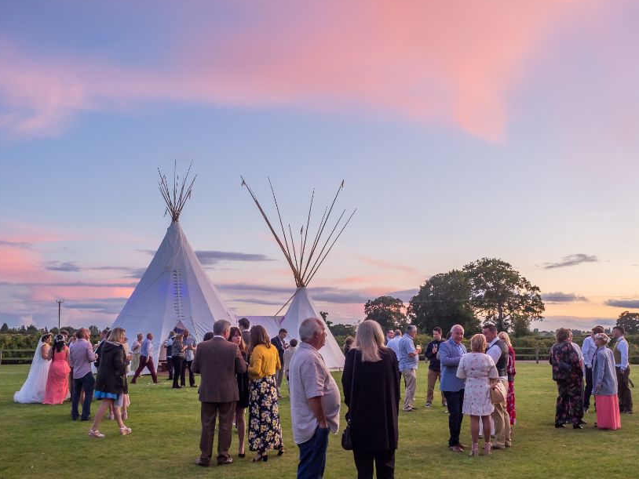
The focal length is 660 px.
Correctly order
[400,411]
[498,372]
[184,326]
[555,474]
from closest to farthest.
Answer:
[555,474] → [498,372] → [400,411] → [184,326]

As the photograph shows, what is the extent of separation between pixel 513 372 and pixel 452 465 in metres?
3.49

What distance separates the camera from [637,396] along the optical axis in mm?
16885

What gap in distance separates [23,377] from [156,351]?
5.04 meters

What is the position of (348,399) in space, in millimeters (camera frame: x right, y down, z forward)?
(254, 1415, 5800)

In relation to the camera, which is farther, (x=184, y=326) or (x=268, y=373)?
(x=184, y=326)

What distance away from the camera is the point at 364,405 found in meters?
5.67

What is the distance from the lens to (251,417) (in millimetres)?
9107

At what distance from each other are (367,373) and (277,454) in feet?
14.2

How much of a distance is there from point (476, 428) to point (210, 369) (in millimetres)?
3851

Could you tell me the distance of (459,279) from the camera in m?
66.4

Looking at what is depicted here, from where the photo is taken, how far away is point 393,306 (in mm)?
79466

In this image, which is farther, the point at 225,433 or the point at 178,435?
the point at 178,435

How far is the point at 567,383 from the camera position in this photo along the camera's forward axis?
11596 mm

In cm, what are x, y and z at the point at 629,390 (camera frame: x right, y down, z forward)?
(656, 320, 1377)

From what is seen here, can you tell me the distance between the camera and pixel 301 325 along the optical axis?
18.5 feet

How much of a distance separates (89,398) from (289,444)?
4736mm

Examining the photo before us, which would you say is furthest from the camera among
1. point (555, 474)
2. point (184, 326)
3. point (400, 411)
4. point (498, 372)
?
point (184, 326)

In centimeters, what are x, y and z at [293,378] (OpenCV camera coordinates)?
(-22, 124, 587)

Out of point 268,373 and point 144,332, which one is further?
point 144,332

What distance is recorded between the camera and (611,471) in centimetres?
812

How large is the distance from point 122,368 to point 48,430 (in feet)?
7.36

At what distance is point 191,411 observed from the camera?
14120mm
